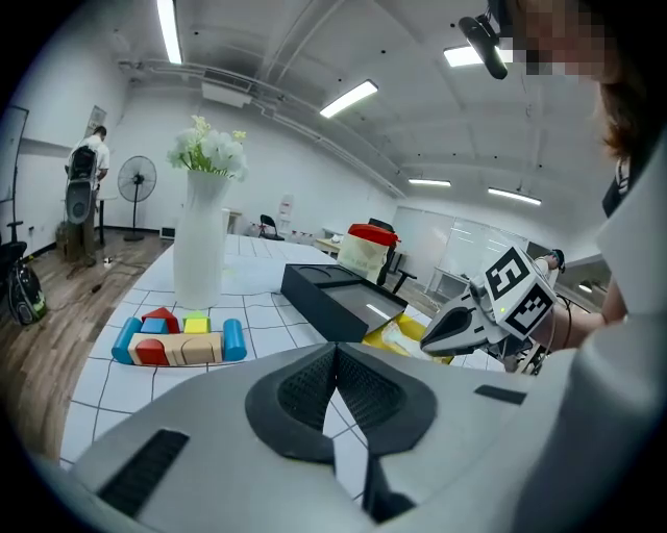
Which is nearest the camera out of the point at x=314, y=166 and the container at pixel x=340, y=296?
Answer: The closer one is the container at pixel x=340, y=296.
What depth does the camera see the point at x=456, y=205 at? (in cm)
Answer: About 392.8 cm.
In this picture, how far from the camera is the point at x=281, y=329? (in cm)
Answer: Looks like 27.1 cm.
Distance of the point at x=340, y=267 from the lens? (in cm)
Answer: Its depth is about 50.7 cm.
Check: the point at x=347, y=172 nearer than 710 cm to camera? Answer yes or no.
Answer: yes
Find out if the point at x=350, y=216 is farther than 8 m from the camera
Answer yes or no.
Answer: no
